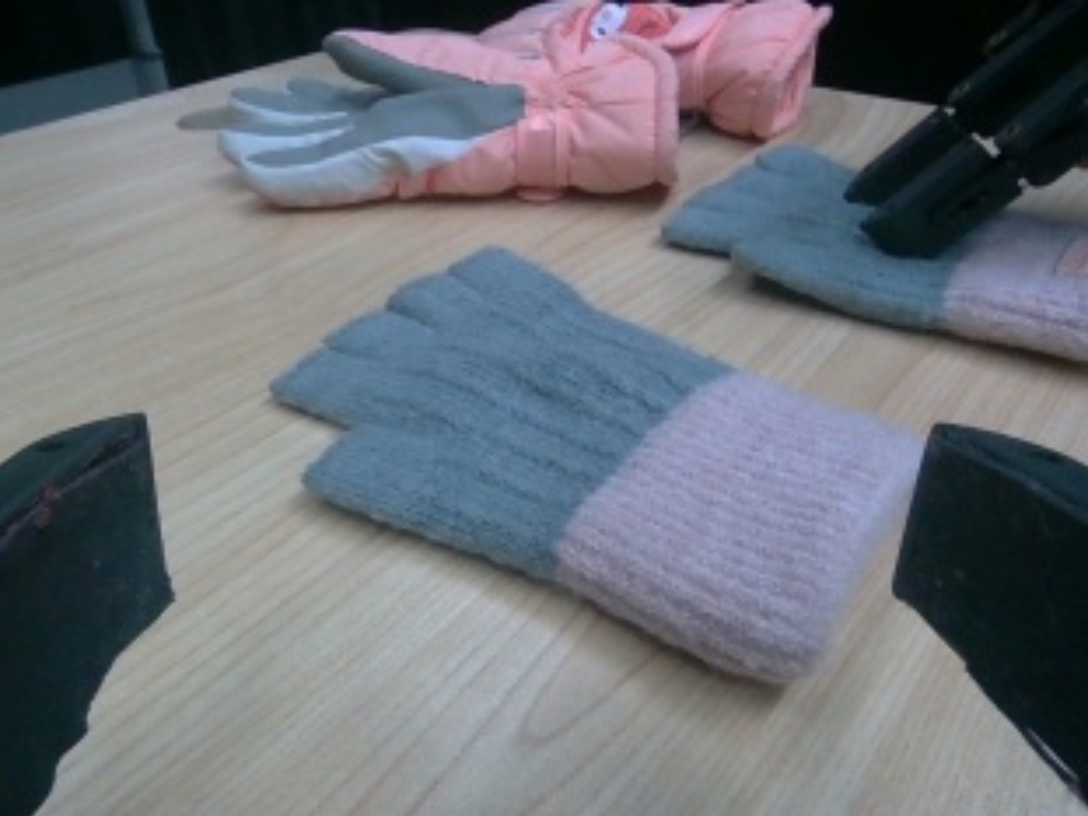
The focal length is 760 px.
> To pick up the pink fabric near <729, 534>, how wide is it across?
roughly 5.1 cm
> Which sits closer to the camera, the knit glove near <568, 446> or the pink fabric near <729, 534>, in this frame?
the pink fabric
